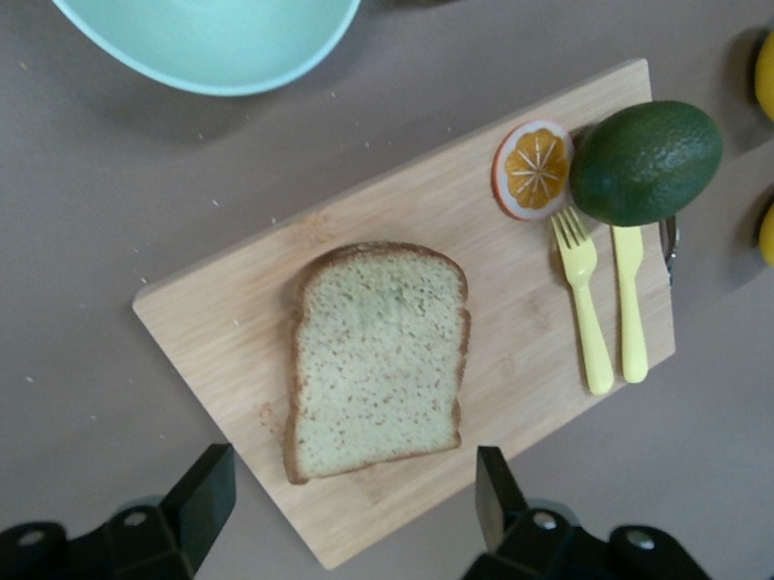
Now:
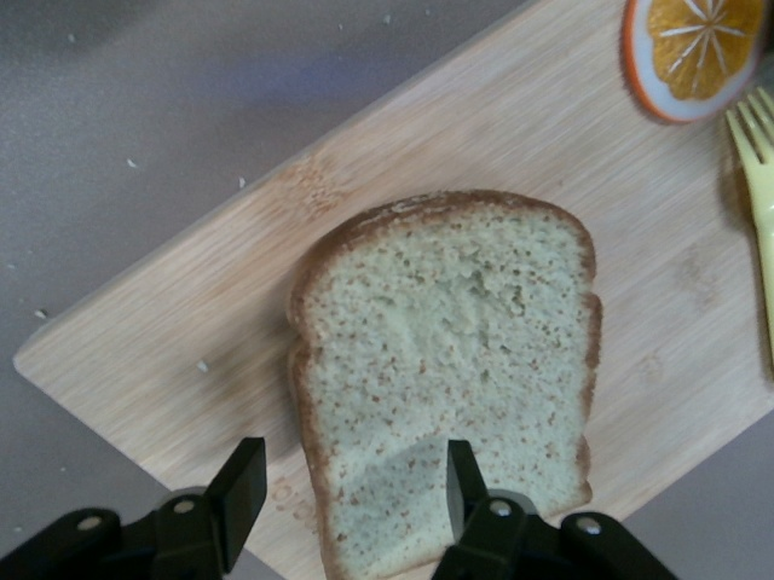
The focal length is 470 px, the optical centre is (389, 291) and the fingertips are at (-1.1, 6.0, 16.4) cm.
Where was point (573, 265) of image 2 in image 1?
[454, 291]
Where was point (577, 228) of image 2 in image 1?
[458, 271]
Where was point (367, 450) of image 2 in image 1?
[325, 385]
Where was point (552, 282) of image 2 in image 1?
[441, 299]
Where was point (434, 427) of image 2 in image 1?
[366, 376]
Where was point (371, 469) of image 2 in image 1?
[326, 397]
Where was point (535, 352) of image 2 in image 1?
[429, 339]
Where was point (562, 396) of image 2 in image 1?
[444, 370]
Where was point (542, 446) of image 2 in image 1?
[430, 401]
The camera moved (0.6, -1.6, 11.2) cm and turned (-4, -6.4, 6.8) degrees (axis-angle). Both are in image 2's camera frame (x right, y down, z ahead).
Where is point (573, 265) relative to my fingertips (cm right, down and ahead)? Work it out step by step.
Match in image 1: (454, 291)
Lens distortion: small
Without the rotation = (454, 291) rotated by (4, 6.4, -6.8) degrees = (506, 247)
Shift in x = 506 − 573 = -67 px
Pixels from centre = 506 − 389 = 117 px
Depth = (focal length × move right − pixels from centre × move ahead) ÷ shift = (470 × 0.6 − 117 × 11.2) ÷ (-67) = (282 − 1310.4) ÷ (-67) = -1028.4 ÷ (-67) = 15.3 cm
Right of the camera = (x − centre x) × depth ÷ focal length = (573 − 389) × 15.3 ÷ 470 = 6.0 cm
Down from the camera = (y − centre y) × depth ÷ focal length = (265 − 291) × 15.3 ÷ 470 = -0.8 cm
Offset = (right, down, depth) − fingertips = (6.0, -0.8, 15.3) − (-1.1, 6.0, 16.4) = (7.1, -6.8, -1.1) cm
Between the fingers? no
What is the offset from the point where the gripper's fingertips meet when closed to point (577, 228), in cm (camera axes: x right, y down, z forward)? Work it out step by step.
Match in image 1: (458, 271)
Lens distortion: small
Without the rotation = (458, 271) rotated by (4, 6.4, -6.8) degrees = (508, 226)
Shift in x = 508 − 577 = -69 px
Pixels from centre = 508 − 389 = 119 px
Depth = (focal length × move right − pixels from centre × move ahead) ÷ shift = (470 × 0.6 − 119 × 11.2) ÷ (-69) = (282 − 1332.8) ÷ (-69) = -1050.8 ÷ (-69) = 15.2 cm
Right of the camera = (x − centre x) × depth ÷ focal length = (577 − 389) × 15.2 ÷ 470 = 6.1 cm
Down from the camera = (y − centre y) × depth ÷ focal length = (228 − 291) × 15.2 ÷ 470 = -2.0 cm
Offset = (right, down, depth) − fingertips = (6.1, -2.0, 15.2) − (-1.1, 6.0, 16.4) = (7.2, -8.0, -1.2) cm
Between the fingers? no
